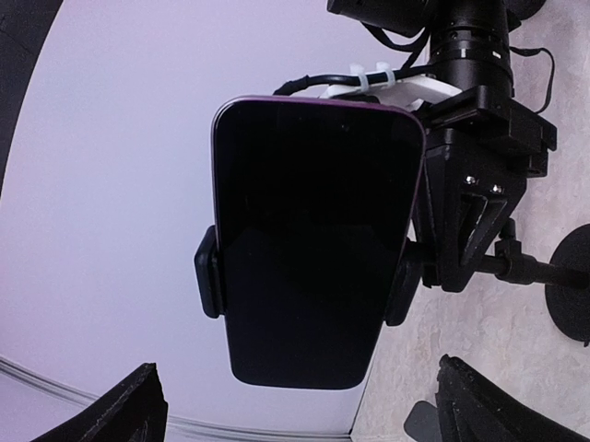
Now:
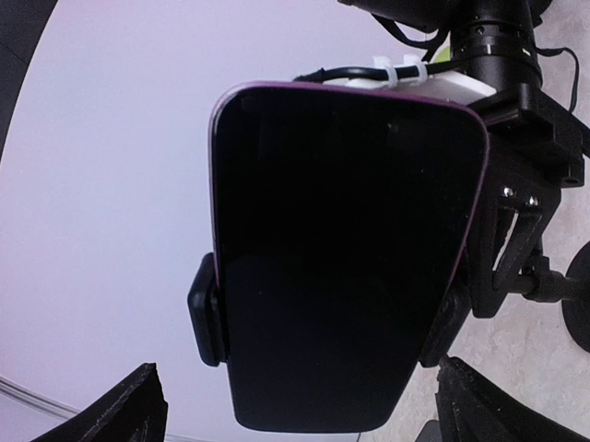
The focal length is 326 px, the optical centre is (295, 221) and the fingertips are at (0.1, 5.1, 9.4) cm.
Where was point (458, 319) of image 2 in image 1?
[411, 281]
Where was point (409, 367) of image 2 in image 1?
[377, 326]
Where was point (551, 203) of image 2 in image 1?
[517, 191]
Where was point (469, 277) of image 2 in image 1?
[437, 255]
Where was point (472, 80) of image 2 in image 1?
[439, 83]
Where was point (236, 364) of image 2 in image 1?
[232, 319]
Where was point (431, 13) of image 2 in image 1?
[410, 21]
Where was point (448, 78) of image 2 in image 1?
[416, 82]
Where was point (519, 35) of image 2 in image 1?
[490, 39]
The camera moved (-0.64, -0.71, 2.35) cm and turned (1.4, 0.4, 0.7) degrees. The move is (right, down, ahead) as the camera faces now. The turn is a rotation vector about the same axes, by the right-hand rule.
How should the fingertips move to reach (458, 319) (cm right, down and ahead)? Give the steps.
In image 1: (411, 281)
Lens distortion: too large to triangulate
Estimated depth ≈ 9.2 cm
Right of the camera ≈ 5.2 cm
Down from the camera ≈ 3.1 cm
Offset = (right, down, depth) − fingertips = (5.2, 3.1, 9.2) − (0.1, 5.1, 9.4) = (5.1, -2.0, -0.2) cm
Would closing now pinch that exact spot? no
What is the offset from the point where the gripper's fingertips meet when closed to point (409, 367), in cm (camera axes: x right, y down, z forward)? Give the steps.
In image 1: (377, 326)
Lens distortion: too large to triangulate
Estimated depth ≈ 10.6 cm
Right of the camera ≈ 4.2 cm
Down from the camera ≈ 5.4 cm
Offset = (right, down, depth) − fingertips = (4.2, 5.4, 10.6) − (0.1, 5.1, 9.4) = (4.1, 0.3, 1.2) cm
Would closing now pinch that exact spot? maybe
